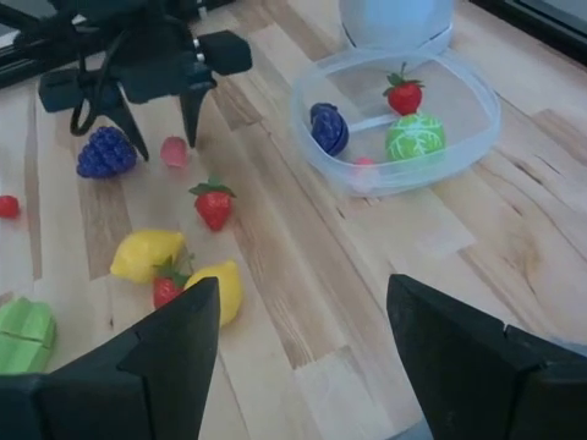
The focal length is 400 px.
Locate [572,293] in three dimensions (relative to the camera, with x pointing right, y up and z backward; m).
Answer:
(0.197, -0.052, -0.293)

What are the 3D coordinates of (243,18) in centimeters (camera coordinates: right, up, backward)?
(-7.4, 29.7, -58.5)

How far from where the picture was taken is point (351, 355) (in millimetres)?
284

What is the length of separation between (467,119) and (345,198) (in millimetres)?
148

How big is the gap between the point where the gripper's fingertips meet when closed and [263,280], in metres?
0.221

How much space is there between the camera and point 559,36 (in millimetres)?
446

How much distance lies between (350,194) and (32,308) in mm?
281

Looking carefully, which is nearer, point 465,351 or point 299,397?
point 465,351

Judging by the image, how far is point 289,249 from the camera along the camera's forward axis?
340 mm

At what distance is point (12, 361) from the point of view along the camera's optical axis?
27.4 centimetres

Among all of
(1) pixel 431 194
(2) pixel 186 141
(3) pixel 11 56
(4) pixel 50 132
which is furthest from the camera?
(3) pixel 11 56

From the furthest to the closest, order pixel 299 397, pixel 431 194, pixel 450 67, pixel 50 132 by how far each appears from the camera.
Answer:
pixel 50 132
pixel 450 67
pixel 431 194
pixel 299 397

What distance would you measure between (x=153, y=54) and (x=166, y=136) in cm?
16.4

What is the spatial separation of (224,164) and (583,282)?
1.047ft

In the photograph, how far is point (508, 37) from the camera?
18.85 inches

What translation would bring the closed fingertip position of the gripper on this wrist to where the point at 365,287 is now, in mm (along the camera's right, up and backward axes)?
(52, -33, -204)

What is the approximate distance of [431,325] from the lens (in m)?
0.084

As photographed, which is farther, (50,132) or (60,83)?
(50,132)

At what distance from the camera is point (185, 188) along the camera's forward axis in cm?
39.6

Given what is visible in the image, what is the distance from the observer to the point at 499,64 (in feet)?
1.480

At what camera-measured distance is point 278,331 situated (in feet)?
0.982

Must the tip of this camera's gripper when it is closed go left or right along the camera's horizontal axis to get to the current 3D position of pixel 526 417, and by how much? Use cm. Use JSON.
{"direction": "right", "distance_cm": 3.1}

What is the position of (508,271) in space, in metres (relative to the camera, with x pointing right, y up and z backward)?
(0.160, -0.039, -0.308)

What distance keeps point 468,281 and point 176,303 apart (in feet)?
0.896

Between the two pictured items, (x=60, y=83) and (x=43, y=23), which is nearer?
(x=60, y=83)

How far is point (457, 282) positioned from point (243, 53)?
0.267 m

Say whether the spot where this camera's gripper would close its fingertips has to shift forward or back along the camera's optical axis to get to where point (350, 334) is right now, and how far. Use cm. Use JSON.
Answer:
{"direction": "forward", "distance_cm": 18.3}
